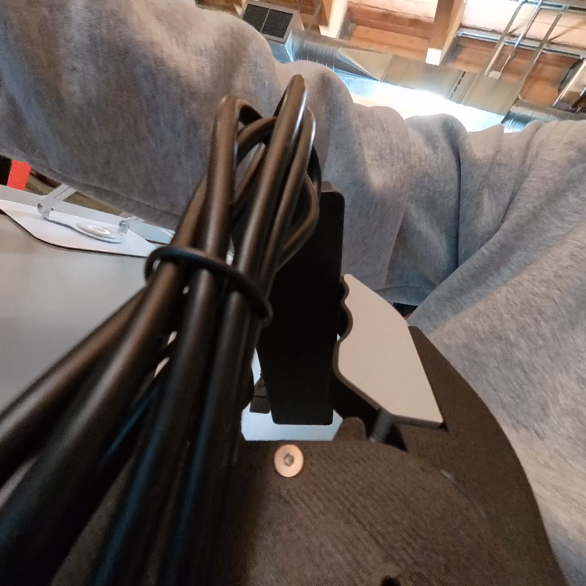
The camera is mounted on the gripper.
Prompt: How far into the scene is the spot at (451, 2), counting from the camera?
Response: Roughly 194.1 centimetres.

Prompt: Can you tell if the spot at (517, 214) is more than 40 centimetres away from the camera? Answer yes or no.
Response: No.

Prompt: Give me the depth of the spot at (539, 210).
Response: Roughly 21.5 centimetres.

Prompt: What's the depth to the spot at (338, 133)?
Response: Roughly 18.7 centimetres.

